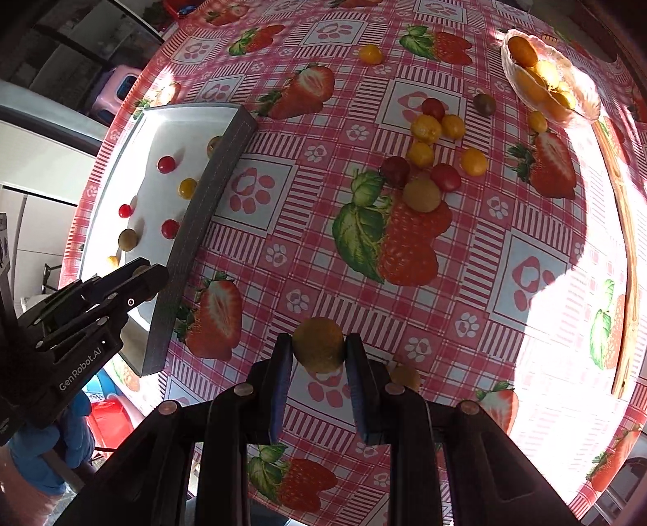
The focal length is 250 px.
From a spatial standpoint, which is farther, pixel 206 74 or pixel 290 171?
pixel 206 74

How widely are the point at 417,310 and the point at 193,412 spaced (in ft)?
0.508

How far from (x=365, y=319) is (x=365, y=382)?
0.337 ft

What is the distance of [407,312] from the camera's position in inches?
6.83

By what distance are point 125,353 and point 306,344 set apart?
0.806 ft

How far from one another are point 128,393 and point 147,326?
124 mm

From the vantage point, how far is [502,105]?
0.166 meters

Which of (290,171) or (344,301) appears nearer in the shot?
(344,301)

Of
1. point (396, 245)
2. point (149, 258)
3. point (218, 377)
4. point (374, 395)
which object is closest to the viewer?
point (374, 395)

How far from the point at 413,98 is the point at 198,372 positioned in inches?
13.11

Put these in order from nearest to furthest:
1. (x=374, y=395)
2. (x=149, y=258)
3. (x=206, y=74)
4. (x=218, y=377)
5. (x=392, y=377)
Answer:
1. (x=374, y=395)
2. (x=392, y=377)
3. (x=218, y=377)
4. (x=149, y=258)
5. (x=206, y=74)

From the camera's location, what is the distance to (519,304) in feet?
0.493

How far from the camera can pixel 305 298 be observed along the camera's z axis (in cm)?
19.4

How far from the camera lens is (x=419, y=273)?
174mm

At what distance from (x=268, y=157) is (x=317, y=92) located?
0.287ft

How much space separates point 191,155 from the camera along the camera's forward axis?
9.61 inches

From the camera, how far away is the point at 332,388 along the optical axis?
180 millimetres

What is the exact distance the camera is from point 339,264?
190 mm

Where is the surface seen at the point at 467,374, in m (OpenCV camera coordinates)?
(0.109, 0.082, 0.155)

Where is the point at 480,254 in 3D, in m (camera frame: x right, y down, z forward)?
(0.116, -0.008, 0.163)

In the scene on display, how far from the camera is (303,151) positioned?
0.691 ft

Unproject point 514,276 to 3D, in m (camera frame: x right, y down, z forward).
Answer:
(0.146, 0.008, 0.154)

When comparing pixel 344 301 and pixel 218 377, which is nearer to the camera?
pixel 344 301
